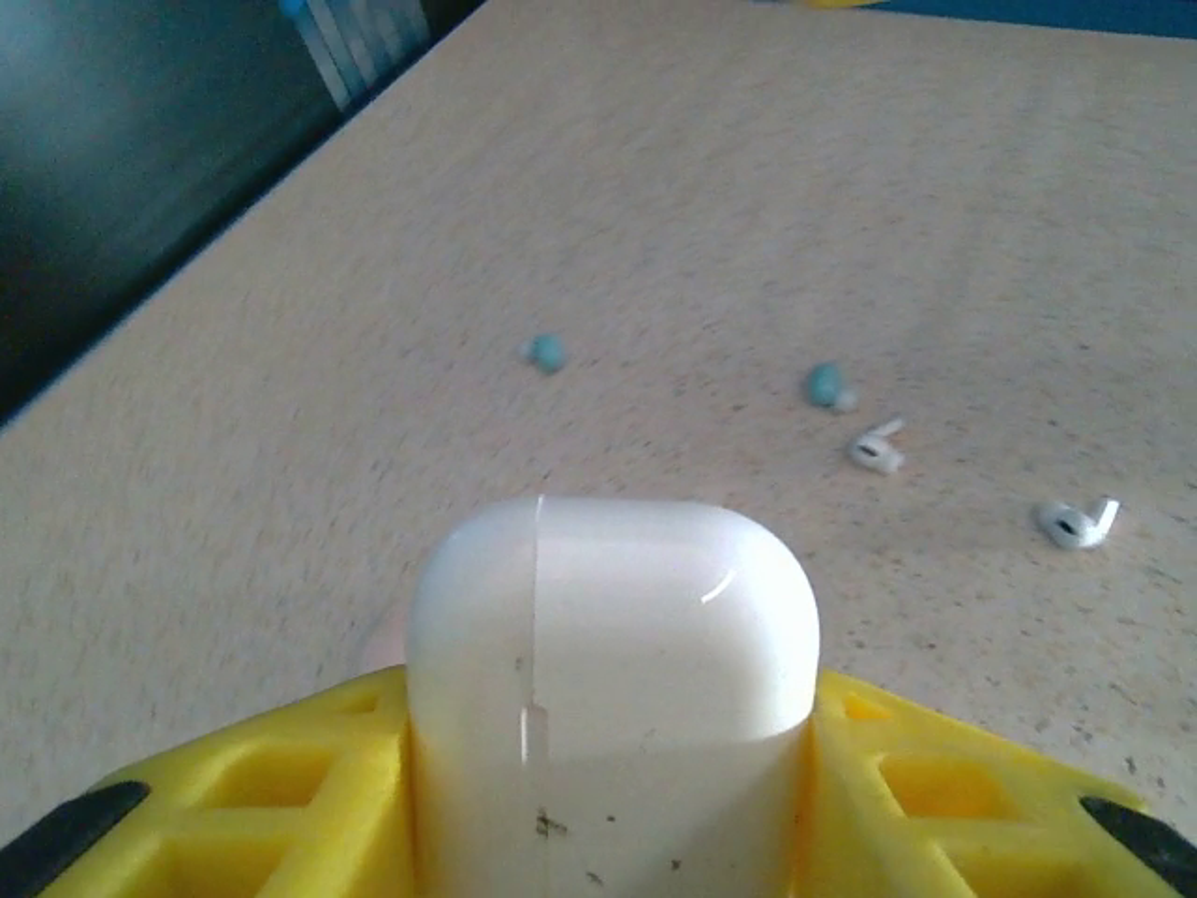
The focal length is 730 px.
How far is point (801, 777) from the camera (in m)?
0.072
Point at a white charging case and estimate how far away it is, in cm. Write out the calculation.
Position in the image: (612, 655)
Opposite edges: (410, 697), (812, 697)
Size in pixels = 812 - 410 = 402 px
Actual size ≈ 4.0 cm
Depth = focal length · actual size / size in pixels = 730 · 4.0 / 402 = 7.3 cm
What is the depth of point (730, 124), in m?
0.503
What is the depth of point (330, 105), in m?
0.608
